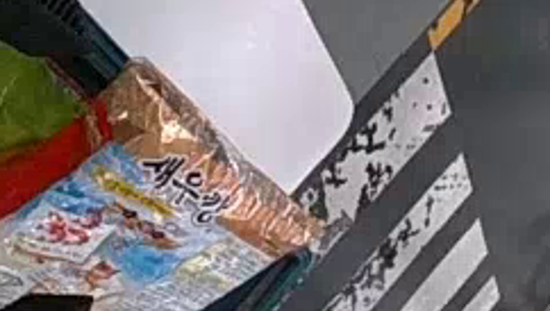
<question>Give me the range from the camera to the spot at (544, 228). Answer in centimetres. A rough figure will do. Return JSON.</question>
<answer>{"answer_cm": 396}</answer>
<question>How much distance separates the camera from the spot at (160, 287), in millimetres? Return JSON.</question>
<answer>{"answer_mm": 266}</answer>
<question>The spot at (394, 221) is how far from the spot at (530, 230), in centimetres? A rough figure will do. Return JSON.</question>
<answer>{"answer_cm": 199}</answer>
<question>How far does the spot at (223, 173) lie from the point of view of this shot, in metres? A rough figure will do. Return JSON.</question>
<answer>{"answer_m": 0.23}</answer>
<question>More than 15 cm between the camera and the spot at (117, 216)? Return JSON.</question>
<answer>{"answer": true}</answer>
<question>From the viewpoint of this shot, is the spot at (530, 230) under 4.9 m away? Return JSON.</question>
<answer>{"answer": true}</answer>
